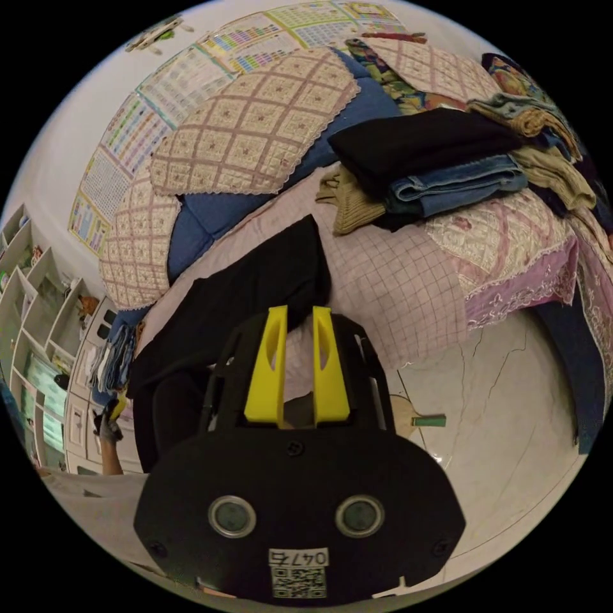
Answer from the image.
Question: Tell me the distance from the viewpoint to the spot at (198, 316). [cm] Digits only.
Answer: 45.4

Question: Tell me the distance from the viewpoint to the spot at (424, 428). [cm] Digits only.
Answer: 50.1

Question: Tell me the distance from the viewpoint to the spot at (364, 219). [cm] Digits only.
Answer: 28.8

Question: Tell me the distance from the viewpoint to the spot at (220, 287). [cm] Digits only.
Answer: 43.9

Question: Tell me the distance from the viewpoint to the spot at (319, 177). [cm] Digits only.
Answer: 52.0

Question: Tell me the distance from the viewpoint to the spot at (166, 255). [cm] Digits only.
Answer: 73.7

